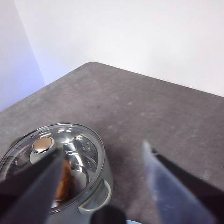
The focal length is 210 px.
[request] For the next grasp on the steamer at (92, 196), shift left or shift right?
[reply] left
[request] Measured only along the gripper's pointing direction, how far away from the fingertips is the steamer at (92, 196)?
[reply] 19.9 centimeters
